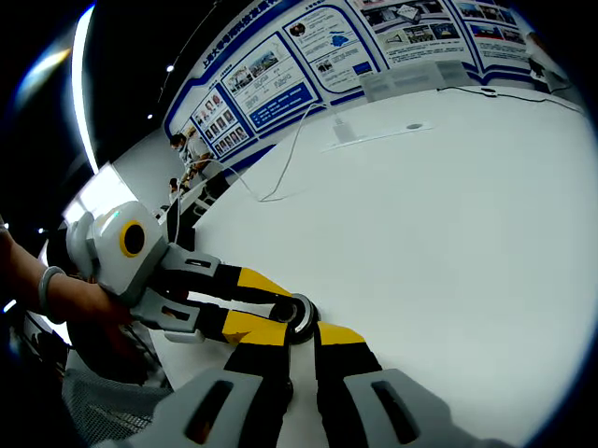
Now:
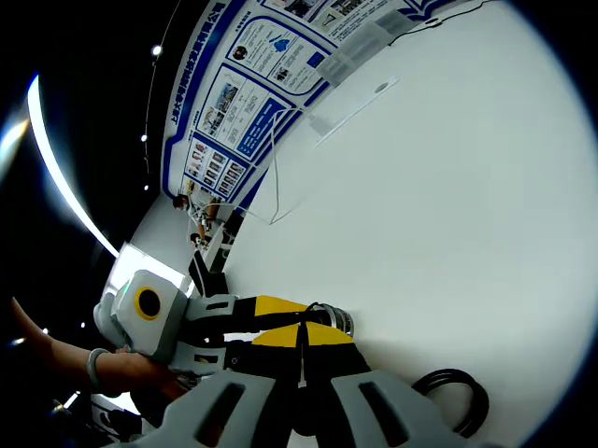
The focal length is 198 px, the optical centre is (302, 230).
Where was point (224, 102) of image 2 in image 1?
[259, 67]
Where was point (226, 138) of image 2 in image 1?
[244, 101]
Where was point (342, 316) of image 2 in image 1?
[313, 311]
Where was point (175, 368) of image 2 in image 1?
[137, 314]
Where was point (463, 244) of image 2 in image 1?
[436, 288]
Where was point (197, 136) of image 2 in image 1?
[219, 88]
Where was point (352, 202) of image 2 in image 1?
[351, 215]
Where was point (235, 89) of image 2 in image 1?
[276, 60]
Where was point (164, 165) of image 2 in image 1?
[176, 102]
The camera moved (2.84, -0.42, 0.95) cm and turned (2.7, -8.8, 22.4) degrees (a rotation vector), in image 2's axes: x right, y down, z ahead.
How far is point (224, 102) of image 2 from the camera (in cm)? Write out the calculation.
Same point in image 1: (259, 67)
Lens distortion: too large to triangulate
Estimated depth: about 194.8 cm
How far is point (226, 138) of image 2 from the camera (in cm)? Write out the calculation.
Same point in image 1: (244, 101)
Lens distortion: too large to triangulate
Estimated depth: about 245.4 cm
